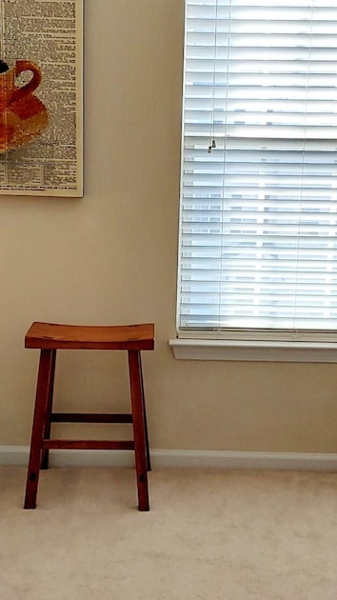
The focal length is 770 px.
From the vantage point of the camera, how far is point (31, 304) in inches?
116

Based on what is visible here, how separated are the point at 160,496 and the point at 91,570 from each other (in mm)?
540

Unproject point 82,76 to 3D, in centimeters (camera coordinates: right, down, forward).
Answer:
(-31, -81, 276)

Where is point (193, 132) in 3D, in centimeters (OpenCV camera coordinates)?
(9, -62, 285)

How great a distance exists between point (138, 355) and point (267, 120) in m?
0.99

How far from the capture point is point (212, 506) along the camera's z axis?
108 inches

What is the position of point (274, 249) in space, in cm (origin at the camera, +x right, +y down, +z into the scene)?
(40, -20, 294)

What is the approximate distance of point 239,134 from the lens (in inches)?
112

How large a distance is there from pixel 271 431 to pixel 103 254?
963 mm

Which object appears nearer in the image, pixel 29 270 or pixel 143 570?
pixel 143 570

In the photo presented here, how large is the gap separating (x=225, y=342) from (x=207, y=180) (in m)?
0.62

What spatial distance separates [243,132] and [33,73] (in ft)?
2.62

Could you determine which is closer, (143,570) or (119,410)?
(143,570)

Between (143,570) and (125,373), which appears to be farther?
(125,373)

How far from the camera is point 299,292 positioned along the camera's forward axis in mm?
2971

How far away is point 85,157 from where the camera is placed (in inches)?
111

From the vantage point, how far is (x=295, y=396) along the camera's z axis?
3.02m

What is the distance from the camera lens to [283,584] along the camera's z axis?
2.30 m

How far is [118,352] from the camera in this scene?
9.70 feet

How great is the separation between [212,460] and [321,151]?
126 centimetres

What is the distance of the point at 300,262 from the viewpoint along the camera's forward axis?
9.68 feet
